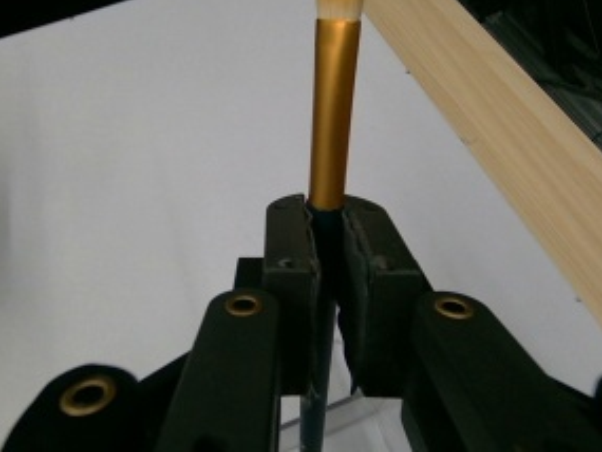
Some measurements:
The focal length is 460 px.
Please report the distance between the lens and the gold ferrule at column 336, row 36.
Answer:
80 mm
